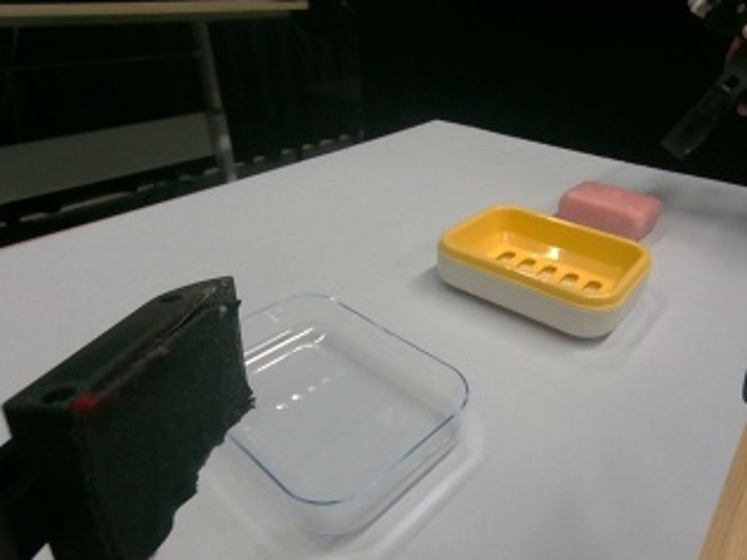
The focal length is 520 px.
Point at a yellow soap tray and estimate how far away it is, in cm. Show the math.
Location: (535, 277)
Edge pixels: (444, 235), (634, 298)
Size in pixels = √((634 - 444)² + (298 - 235)²) = 200 px
Actual size ≈ 13.2 cm
Distance from the camera = focal length · actual size / size in pixels = 520 · 13.2 / 200 = 34.3 cm
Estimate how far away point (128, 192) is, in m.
2.056
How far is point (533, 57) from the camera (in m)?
0.952
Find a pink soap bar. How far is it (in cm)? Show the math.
Location: (603, 206)
Edge pixels: (564, 195), (655, 221)
Size in pixels = √((655 - 564)² + (221 - 195)²) = 95 px
Actual size ≈ 7.6 cm
Distance from the camera = focal length · actual size / size in pixels = 520 · 7.6 / 95 = 41.6 cm
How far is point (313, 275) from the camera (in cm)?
38.2
